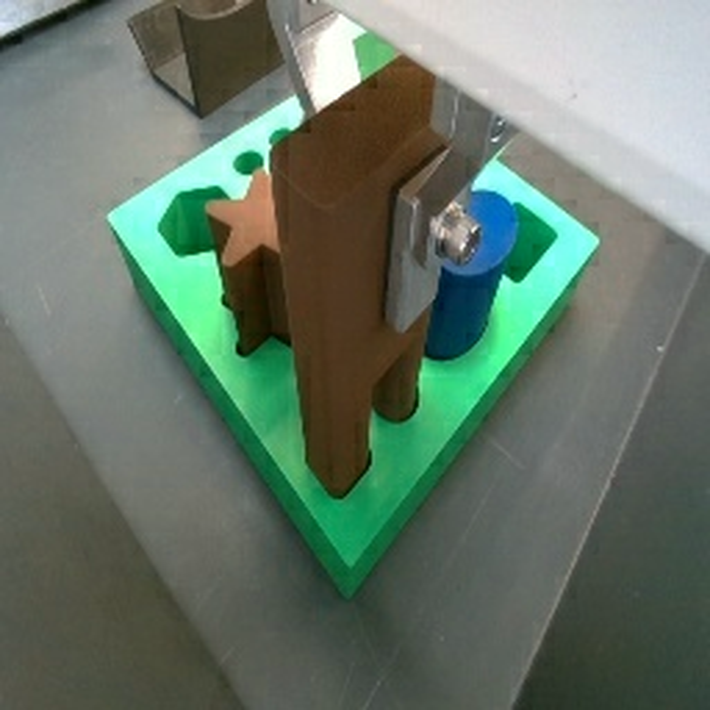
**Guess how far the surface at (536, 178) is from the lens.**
around 38.5 cm

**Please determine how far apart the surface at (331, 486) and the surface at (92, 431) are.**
around 16.9 cm

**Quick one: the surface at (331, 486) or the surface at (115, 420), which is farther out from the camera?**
the surface at (115, 420)

